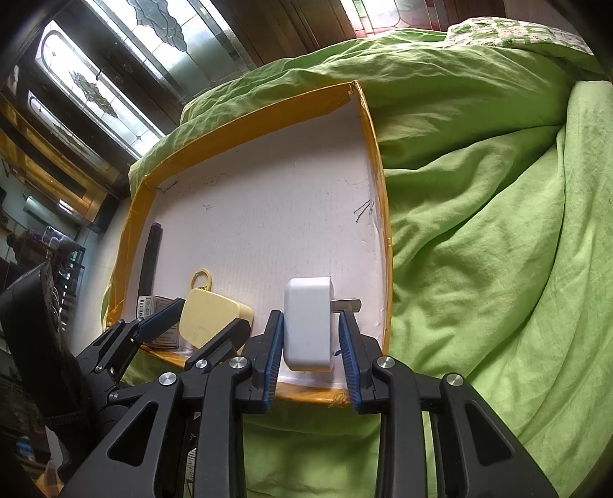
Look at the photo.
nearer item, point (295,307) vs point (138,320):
Point (295,307)
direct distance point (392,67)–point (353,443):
28.2 cm
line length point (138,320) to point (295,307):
14.3 cm
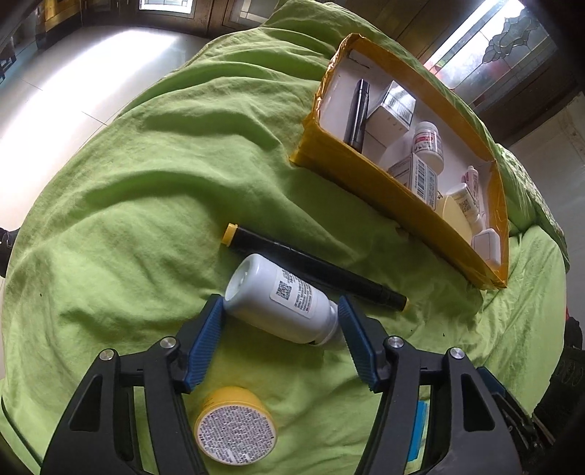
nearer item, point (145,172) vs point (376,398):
Point (145,172)
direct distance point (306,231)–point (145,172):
10.0 cm
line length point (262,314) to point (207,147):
10.4 cm
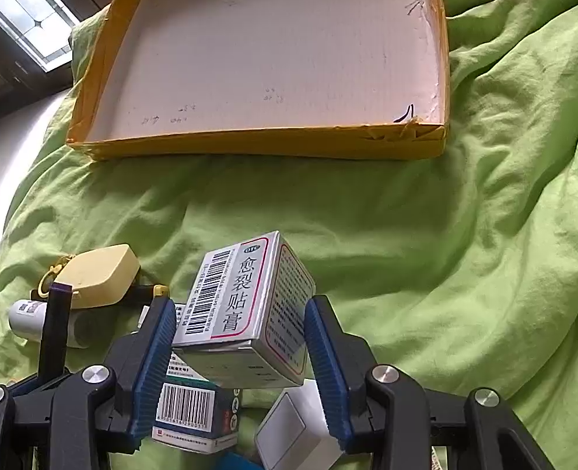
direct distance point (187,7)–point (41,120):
174.9 cm
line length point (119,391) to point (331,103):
21.0 cm
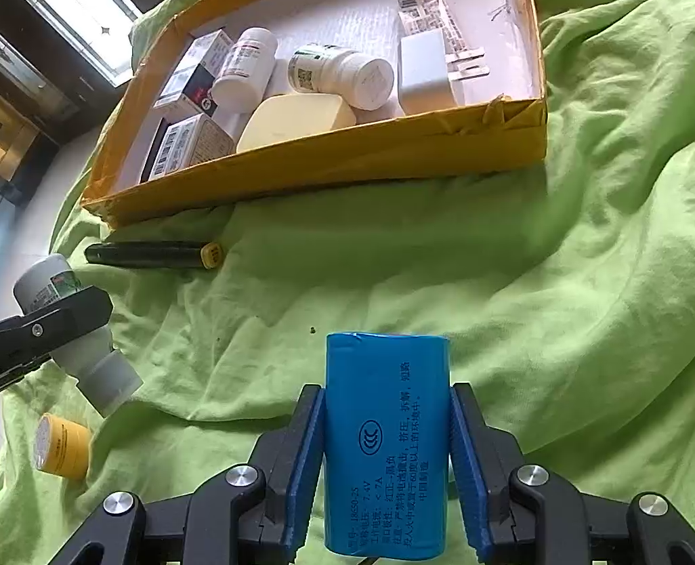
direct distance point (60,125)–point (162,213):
244.2 cm
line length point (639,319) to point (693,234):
3.8 cm
